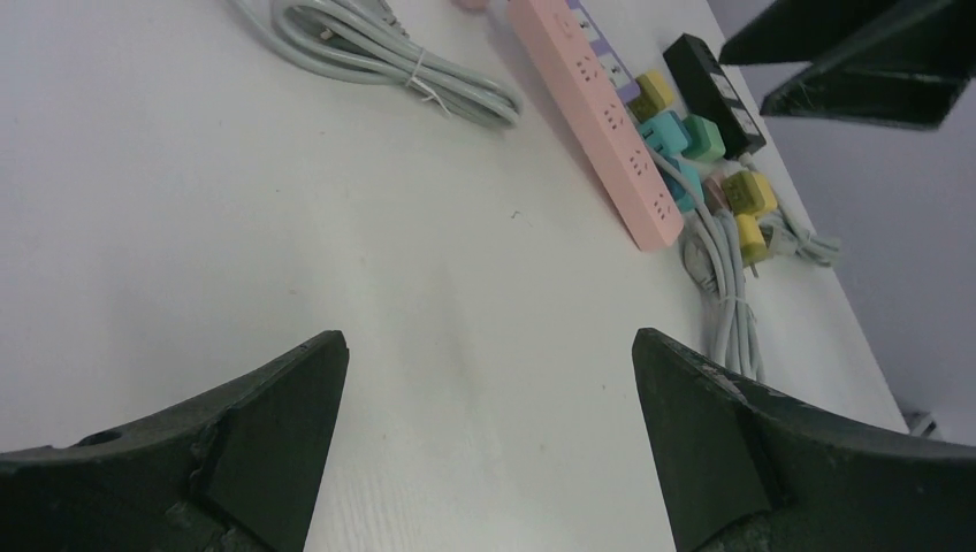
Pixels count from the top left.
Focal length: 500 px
Query: Looking through the wrist camera, on which side of the gripper would you find the small yellow plug at column 747, row 189: left or right?
Result: right
Query: Leave the leftmost of the two items and take the other. Which one gets taken, the pink power strip at column 543, row 22 or the small yellow plug at column 747, row 189?
Result: the small yellow plug
